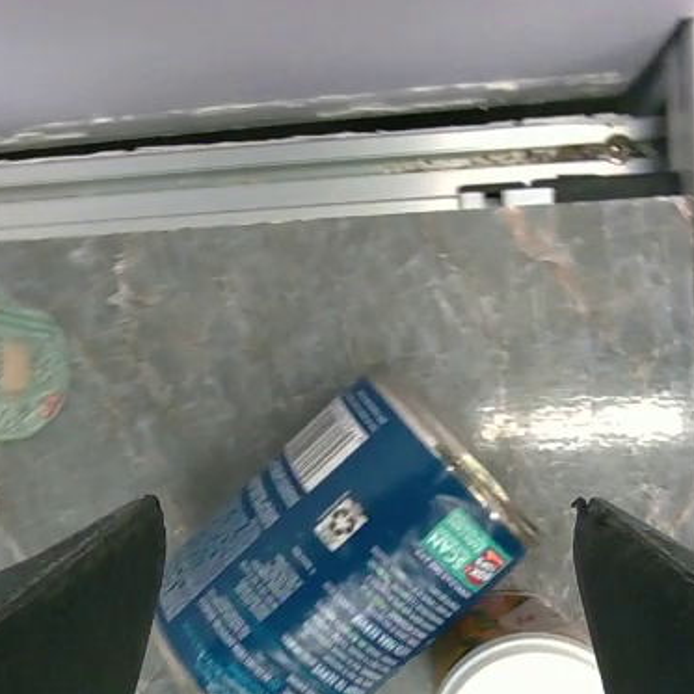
the blue can near <373, 533> aperture needed: 7.6 cm.
real length of the blue can near <373, 533>: 10.7 cm.
